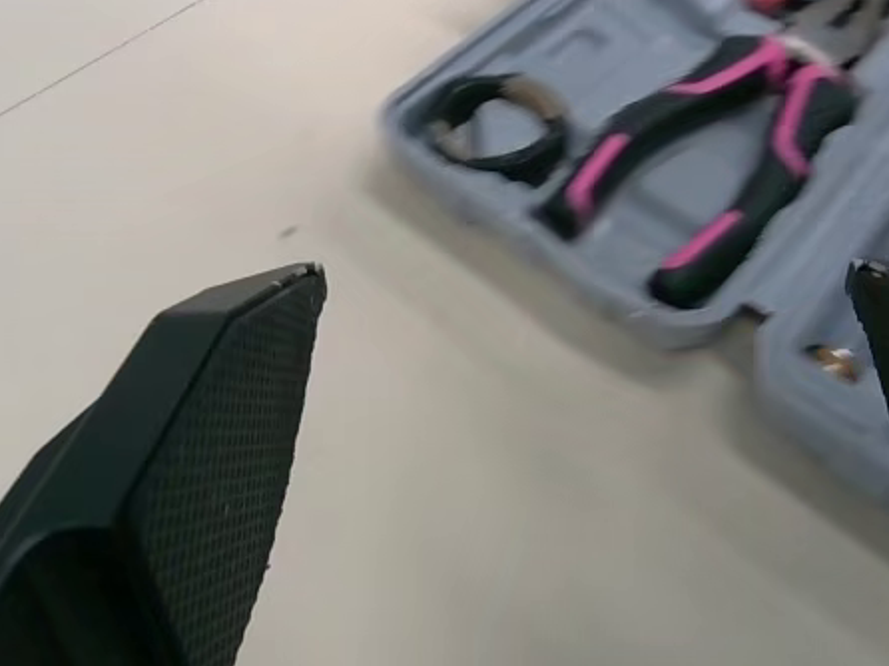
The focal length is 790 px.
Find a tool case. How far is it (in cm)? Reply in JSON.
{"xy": [594, 30], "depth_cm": 28.1}
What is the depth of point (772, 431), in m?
0.193
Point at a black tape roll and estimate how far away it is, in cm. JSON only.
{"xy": [527, 166], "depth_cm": 23.2}
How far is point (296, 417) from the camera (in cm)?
9.2
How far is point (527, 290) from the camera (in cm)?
22.3
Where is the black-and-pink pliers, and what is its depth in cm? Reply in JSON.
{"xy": [798, 62], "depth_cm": 25.7}
